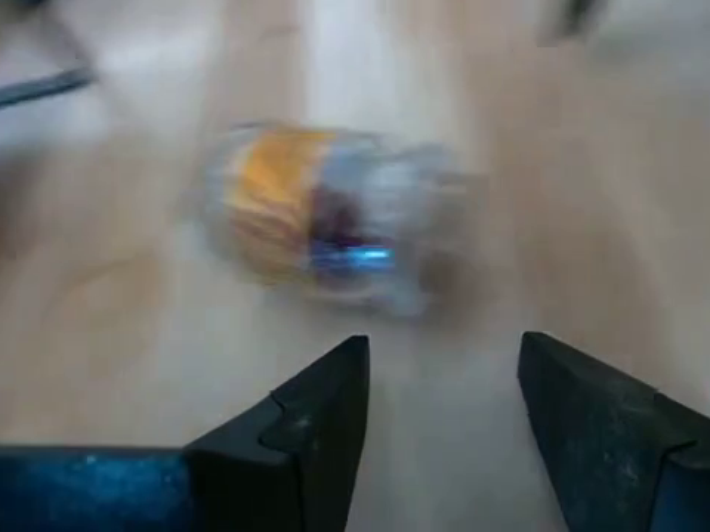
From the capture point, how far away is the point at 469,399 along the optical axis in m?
0.106

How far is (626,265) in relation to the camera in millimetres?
112

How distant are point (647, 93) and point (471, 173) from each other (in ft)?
0.198

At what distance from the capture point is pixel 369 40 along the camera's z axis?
7.29 inches

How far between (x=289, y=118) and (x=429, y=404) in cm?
11.3

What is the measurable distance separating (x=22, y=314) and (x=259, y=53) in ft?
0.414

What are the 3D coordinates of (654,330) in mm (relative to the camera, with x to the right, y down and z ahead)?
(68, 15, 102)

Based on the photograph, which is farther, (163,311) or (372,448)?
(163,311)

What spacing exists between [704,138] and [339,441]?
12.9 cm

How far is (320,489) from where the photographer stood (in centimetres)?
6.5

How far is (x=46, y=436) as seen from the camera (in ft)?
0.423

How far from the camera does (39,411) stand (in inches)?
5.26

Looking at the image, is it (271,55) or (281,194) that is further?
(271,55)

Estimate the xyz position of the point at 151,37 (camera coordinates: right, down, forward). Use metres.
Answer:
(-0.092, -0.104, 0.225)

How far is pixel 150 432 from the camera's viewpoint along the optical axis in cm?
12.2

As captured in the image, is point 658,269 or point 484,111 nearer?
point 658,269

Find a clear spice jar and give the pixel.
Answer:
(329, 220)

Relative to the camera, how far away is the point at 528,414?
97 mm
